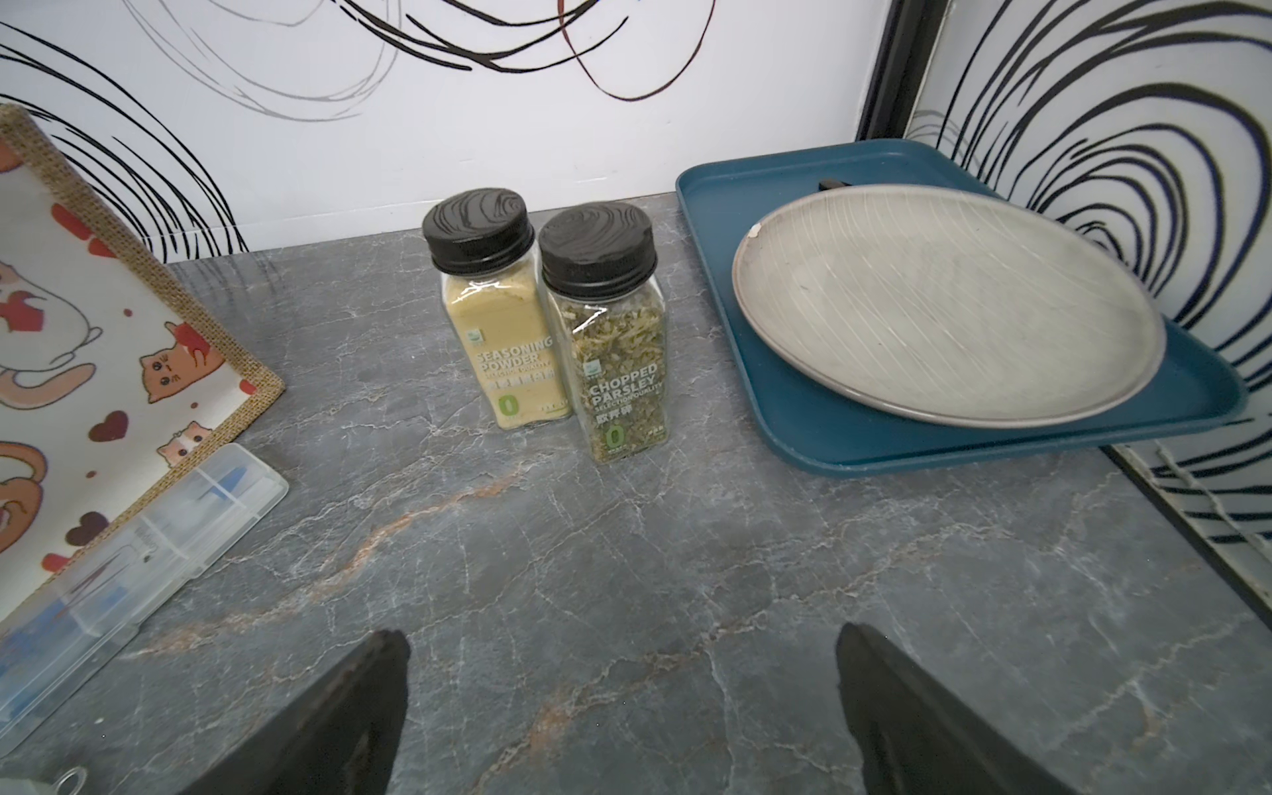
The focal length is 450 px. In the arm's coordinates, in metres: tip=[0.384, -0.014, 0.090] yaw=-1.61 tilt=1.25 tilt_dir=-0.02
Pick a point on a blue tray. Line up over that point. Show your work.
Blue tray: at (837, 437)
Going straight down, the gripper lands at: (638, 734)
Offset right in the picture ≈ 0.097 m
Offset up in the picture ≈ 0.105 m
Picture right, in the arm's axes = (cos(yaw), sin(yaw)) = (cos(-1.61), sin(-1.61)) = (-0.039, -0.999)
Picture up, in the arm's axes = (-sin(yaw), cos(yaw)) = (0.999, -0.039)
Move = offset right * picture right + offset up * picture up = 0.097 * (-0.039, -0.999) + 0.105 * (0.999, -0.039) = (0.101, -0.101) m
New position = tip + move = (0.384, -0.014) + (0.101, -0.101) = (0.485, -0.115) m
Length of the move = sqrt(0.101^2 + (-0.101)^2) = 0.143 m
Lined up to begin with (within 0.02 m)? 0.143 >= 0.02, so no
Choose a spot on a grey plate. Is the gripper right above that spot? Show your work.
Grey plate: at (929, 299)
Going straight down, the gripper lands at: (638, 734)
Offset right in the picture ≈ 0.173 m
Offset up in the picture ≈ 0.188 m
Picture right, in the arm's axes = (cos(yaw), sin(yaw)) = (cos(-1.61), sin(-1.61)) = (-0.039, -0.999)
Picture up, in the arm's axes = (-sin(yaw), cos(yaw)) = (0.999, -0.039)
Move = offset right * picture right + offset up * picture up = 0.173 * (-0.039, -0.999) + 0.188 * (0.999, -0.039) = (0.181, -0.180) m
New position = tip + move = (0.384, -0.014) + (0.181, -0.180) = (0.565, -0.194) m
Length of the move = sqrt(0.181^2 + (-0.180)^2) = 0.255 m
Lined up (within 0.02 m)? 0.255 >= 0.02, so no
